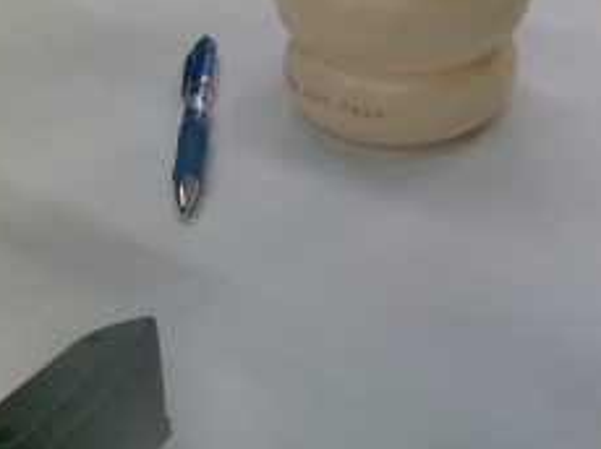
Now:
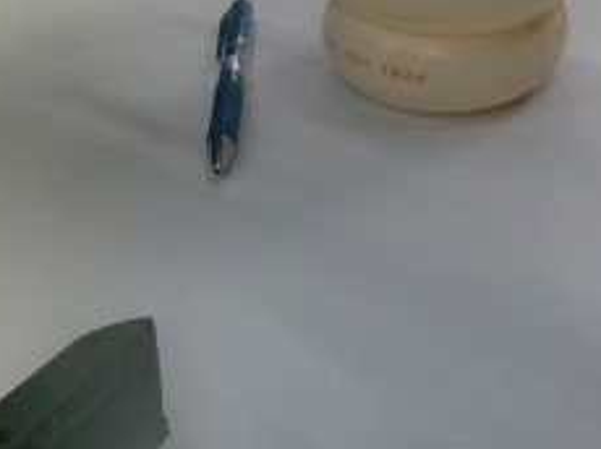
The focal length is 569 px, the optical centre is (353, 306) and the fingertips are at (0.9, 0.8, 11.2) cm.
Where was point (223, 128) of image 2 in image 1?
[187, 167]
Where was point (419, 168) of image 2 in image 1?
[381, 200]
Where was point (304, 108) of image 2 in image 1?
[268, 144]
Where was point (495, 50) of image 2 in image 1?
[448, 87]
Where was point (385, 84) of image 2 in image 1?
[345, 121]
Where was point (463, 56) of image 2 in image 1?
[419, 92]
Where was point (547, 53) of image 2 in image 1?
[498, 87]
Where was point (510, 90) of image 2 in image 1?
[465, 122]
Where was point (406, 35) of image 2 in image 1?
[364, 74]
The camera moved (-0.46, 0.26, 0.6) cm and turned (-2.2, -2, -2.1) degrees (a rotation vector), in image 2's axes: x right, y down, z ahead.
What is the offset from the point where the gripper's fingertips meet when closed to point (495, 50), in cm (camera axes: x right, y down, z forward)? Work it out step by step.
In image 1: (448, 87)
Lens distortion: small
With the camera's turn undone = (448, 87) rotated by (2.2, 2, 2.1) degrees = (479, 64)
Disparity in x = 479 - 495 = -16 px
Pixels from centre = 479 - 353 = 126 px
Depth = (focal length * move right - pixels from centre * move ahead) / disparity = (569 * (-0.46) - 126 * 0.6) / (-16) = (-261.74 - 75.6) / (-16) = -337.34 / (-16) = 21.1 cm
Right of the camera = (x - centre x) * depth / focal length = (495 - 353) * 21.1 / 569 = 5.3 cm
Down from the camera = (y - centre y) * depth / focal length = (50 - 306) * 21.1 / 569 = -9.5 cm
Offset = (right, down, depth) - fingertips = (5.3, -9.5, 21.1) - (0.9, 0.8, 11.2) = (4.4, -10.3, 9.9) cm
Is that point where the fingertips would close? no
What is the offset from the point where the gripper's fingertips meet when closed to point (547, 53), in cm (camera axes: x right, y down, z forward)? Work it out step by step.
In image 1: (498, 87)
Lens distortion: small
With the camera's turn undone = (498, 87) rotated by (2.2, 2, 2.1) degrees = (530, 65)
Disparity in x = 530 - 547 = -17 px
Pixels from centre = 530 - 353 = 177 px
Depth = (focal length * move right - pixels from centre * move ahead) / disparity = (569 * (-0.46) - 177 * 0.6) / (-17) = (-261.74 - 106.2) / (-17) = -367.94 / (-17) = 21.6 cm
Right of the camera = (x - centre x) * depth / focal length = (547 - 353) * 21.6 / 569 = 7.4 cm
Down from the camera = (y - centre y) * depth / focal length = (53 - 306) * 21.6 / 569 = -9.6 cm
Offset = (right, down, depth) - fingertips = (7.4, -9.6, 21.6) - (0.9, 0.8, 11.2) = (6.5, -10.4, 10.4) cm
Is that point where the fingertips would close? no
